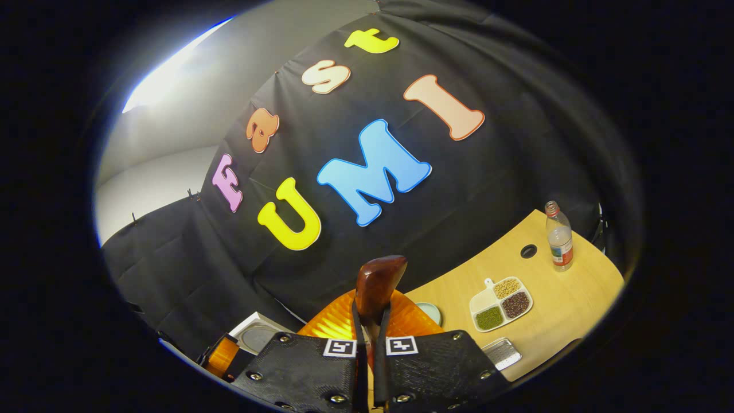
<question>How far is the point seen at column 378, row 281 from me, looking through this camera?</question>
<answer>Around 9.3 centimeters</answer>
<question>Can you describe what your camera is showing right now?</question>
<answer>My black gripper is holding a shiny brown object near a wooden table with a bottle and a divided dish on it, in front of a black curtain with colorful letters spelling "Fast UMI".</answer>
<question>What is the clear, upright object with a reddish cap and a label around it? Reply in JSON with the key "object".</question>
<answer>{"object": "bottle"}</answer>
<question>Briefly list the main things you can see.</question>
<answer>Table, bottle, divided dish, colorful letters, black curtain, gripper</answer>
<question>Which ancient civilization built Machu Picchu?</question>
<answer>The Inca</answer>
